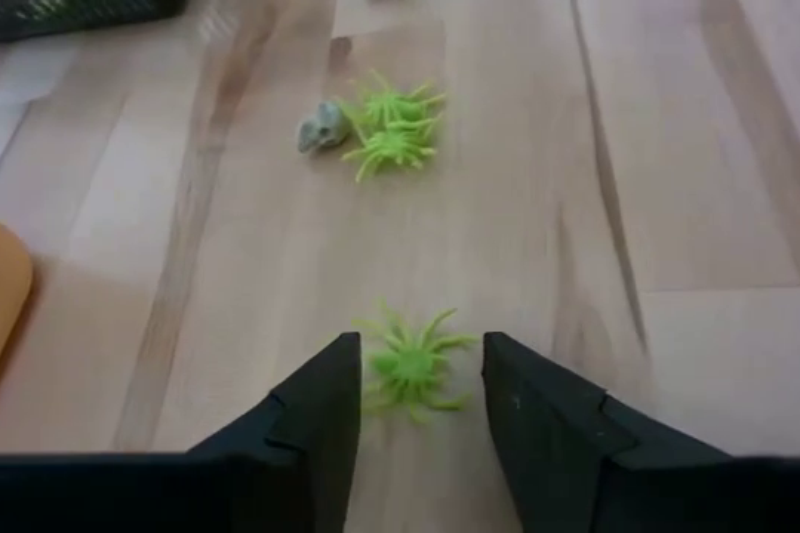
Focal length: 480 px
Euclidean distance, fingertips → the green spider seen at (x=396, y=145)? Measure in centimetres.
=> 6.5
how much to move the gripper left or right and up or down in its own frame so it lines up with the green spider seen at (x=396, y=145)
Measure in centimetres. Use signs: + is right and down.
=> -0.5, -4.2
